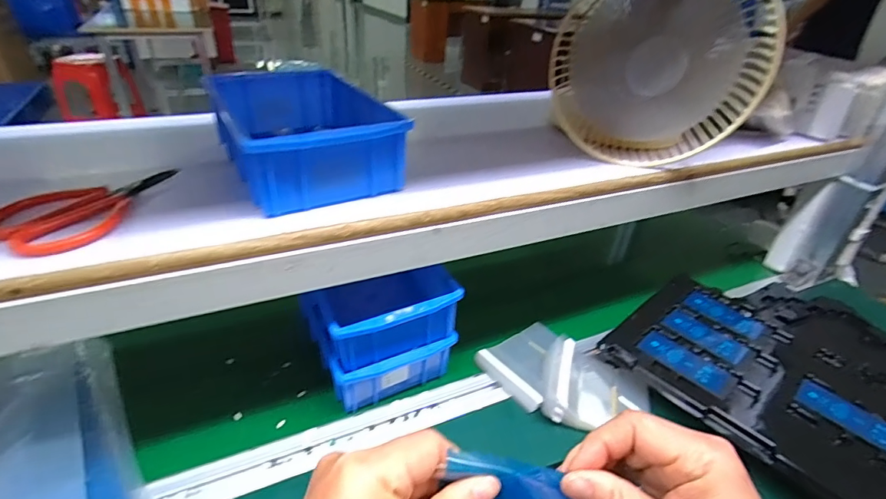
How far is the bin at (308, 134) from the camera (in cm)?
41.3
